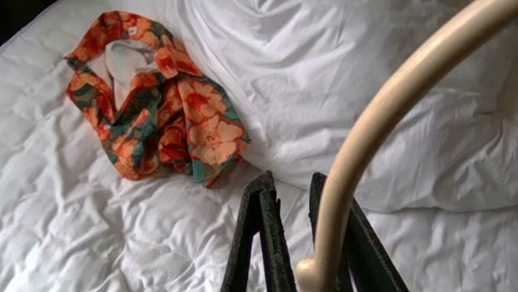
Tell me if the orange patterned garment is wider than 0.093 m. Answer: yep
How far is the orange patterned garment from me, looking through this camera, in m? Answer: approximately 0.85 m
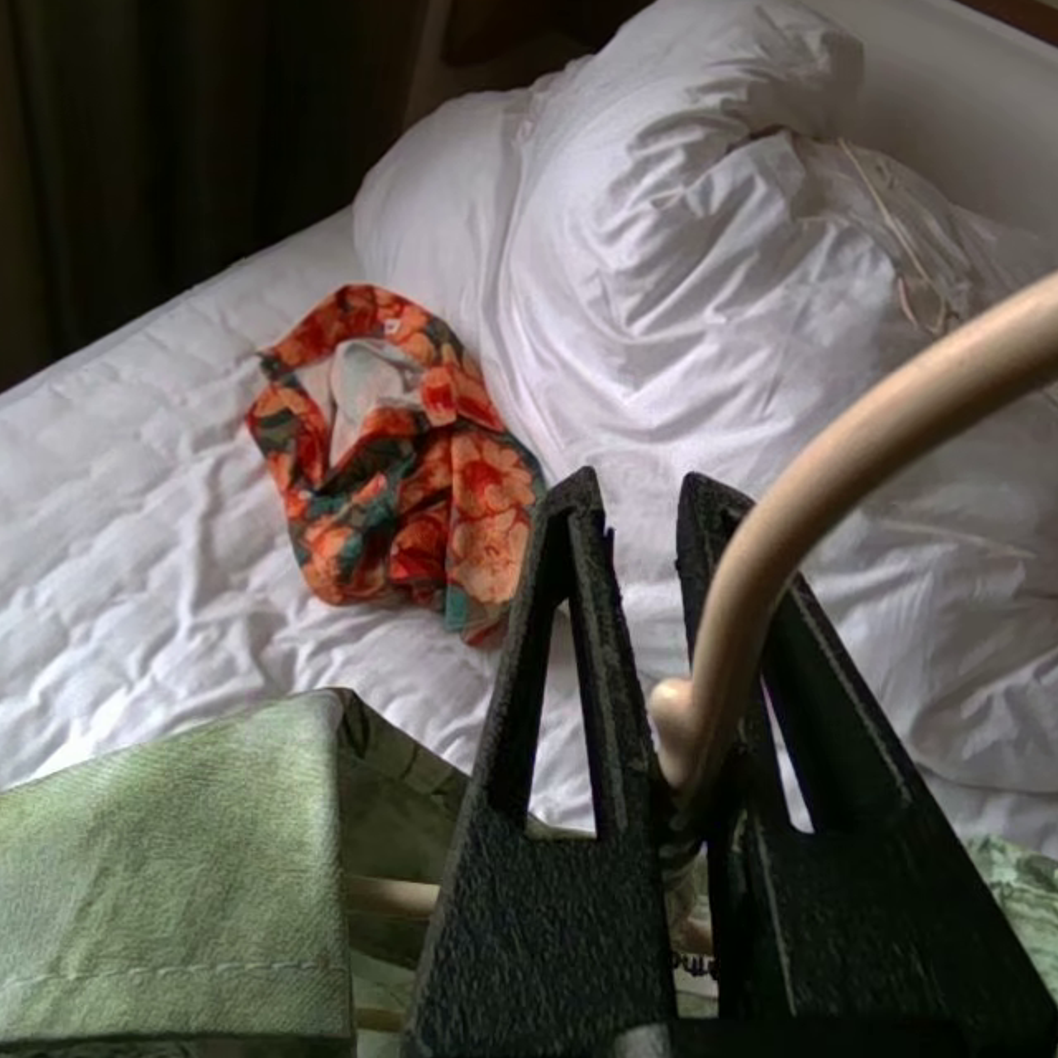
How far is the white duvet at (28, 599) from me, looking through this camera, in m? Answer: approximately 0.90 m
